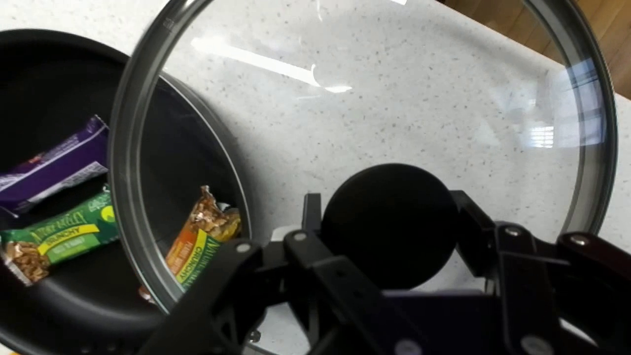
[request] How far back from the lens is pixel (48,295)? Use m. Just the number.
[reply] 0.345
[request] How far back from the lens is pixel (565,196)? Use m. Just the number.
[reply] 0.291
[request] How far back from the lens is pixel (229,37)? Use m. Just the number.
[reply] 0.282
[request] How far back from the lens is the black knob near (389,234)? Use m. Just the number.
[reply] 0.148
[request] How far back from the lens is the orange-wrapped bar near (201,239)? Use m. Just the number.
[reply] 0.298
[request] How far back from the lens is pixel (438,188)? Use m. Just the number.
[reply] 0.149
